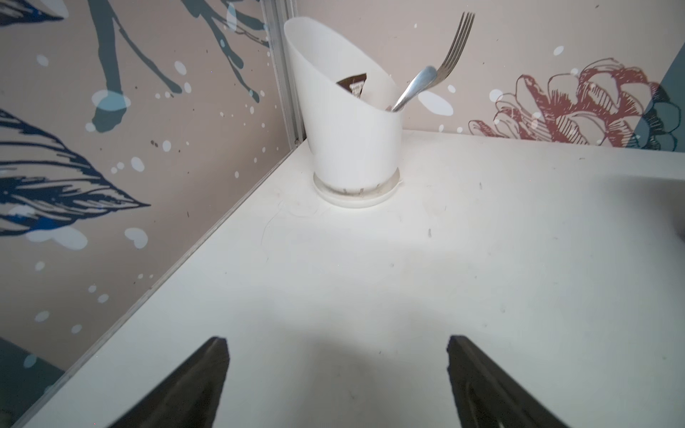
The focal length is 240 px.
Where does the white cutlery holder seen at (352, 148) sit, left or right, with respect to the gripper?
Right
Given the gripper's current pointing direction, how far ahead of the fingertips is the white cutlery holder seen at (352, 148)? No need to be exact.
18 cm
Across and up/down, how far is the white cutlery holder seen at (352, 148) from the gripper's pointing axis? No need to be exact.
1 cm to the right, then 3 cm up
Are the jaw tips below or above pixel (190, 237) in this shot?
Below
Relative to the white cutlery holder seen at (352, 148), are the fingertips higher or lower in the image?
Lower
